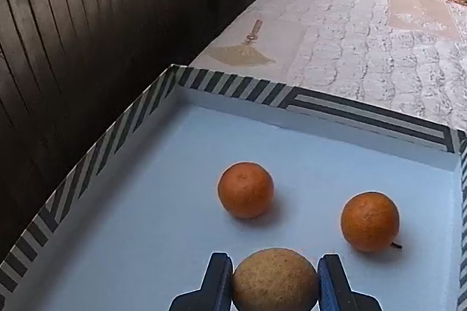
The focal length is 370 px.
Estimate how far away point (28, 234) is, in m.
0.16
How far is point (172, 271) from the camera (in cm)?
19.1
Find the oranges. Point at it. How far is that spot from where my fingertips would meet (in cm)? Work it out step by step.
Where the fingertips would meet: pixel (272, 275), depth ~ 13.1 cm
Oranges: pixel (245, 190), depth ~ 19.8 cm
Ahead = object depth - fingertip depth = 19.8 - 13.1 = 6.7 cm
Right of the fingertips ~ -1.4 cm
Down from the fingertips ~ -2.9 cm
Total distance = sqrt(ahead**2 + right**2 + down**2) = sqrt(6.7**2 + (-1.4)**2 + (-2.9)**2) = 7.4 cm
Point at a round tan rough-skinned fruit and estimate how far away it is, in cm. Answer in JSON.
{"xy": [275, 286], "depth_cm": 10.7}
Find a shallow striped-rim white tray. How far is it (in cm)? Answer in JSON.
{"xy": [373, 116], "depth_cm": 23.6}
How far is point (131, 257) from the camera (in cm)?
19.5
